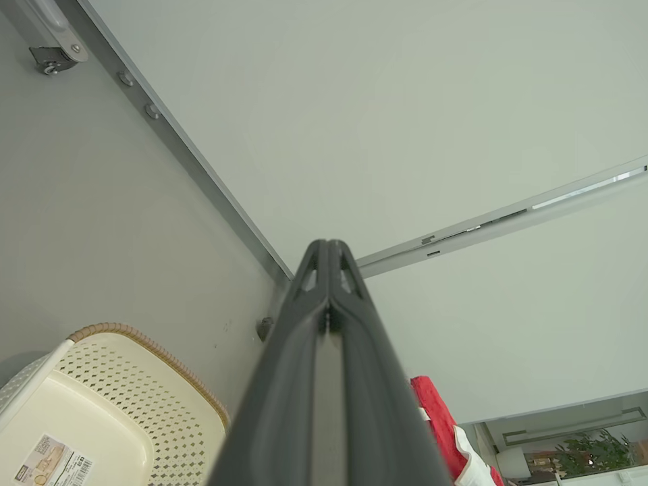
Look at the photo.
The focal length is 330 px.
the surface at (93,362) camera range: 43.3 centimeters
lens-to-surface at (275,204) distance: 85.6 centimeters
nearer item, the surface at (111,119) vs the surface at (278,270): the surface at (111,119)
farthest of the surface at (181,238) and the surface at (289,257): the surface at (289,257)
